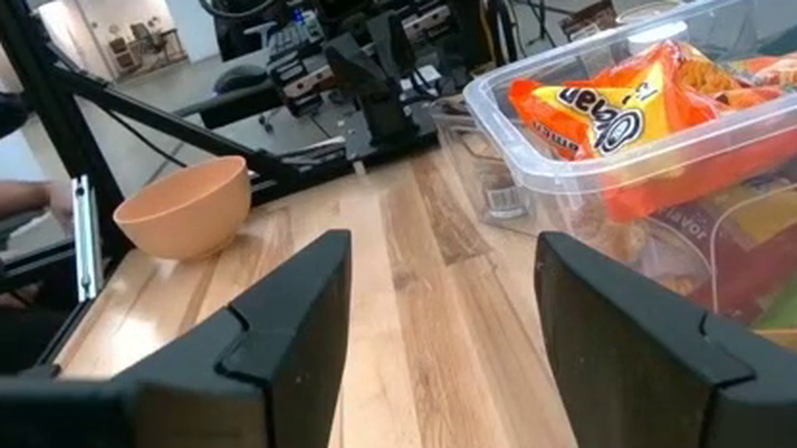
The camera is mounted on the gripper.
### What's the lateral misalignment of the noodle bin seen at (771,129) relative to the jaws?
0.132 meters right

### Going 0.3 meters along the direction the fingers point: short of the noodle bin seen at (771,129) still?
no

